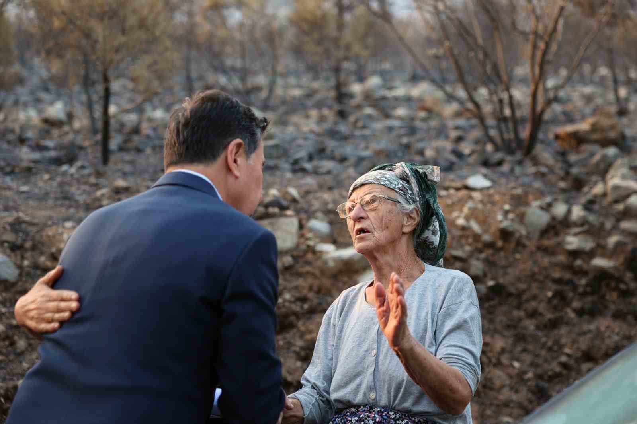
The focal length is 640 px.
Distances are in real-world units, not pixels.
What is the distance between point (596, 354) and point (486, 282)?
105 cm

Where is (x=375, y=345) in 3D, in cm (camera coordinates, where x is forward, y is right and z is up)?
(232, 21, -48)

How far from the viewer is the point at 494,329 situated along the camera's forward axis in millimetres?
5344

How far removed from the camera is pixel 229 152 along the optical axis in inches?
75.3

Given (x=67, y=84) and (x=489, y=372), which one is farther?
(x=67, y=84)

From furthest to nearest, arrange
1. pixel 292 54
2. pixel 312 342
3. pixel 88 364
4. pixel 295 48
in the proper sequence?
pixel 292 54 → pixel 295 48 → pixel 312 342 → pixel 88 364

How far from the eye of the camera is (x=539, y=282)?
18.7 ft

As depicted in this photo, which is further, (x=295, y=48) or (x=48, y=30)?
(x=295, y=48)

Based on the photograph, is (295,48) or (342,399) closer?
(342,399)

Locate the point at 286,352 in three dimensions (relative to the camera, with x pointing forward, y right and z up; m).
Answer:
(4.82, -0.25, -1.06)

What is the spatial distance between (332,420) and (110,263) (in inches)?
41.6

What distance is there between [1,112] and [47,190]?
7760mm

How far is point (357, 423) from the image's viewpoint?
2.20 meters

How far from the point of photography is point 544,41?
301 inches

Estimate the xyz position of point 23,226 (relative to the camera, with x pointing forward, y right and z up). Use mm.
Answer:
(5129, -2371, -117)

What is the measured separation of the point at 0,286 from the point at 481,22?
1888 centimetres

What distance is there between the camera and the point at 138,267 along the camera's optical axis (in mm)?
1648

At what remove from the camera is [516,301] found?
5582 millimetres

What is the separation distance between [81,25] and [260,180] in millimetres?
6681

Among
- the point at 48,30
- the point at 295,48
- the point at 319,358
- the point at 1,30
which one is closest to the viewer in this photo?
the point at 319,358

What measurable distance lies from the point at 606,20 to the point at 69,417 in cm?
824

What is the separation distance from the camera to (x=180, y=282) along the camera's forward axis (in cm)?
163

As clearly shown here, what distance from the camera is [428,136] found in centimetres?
1034
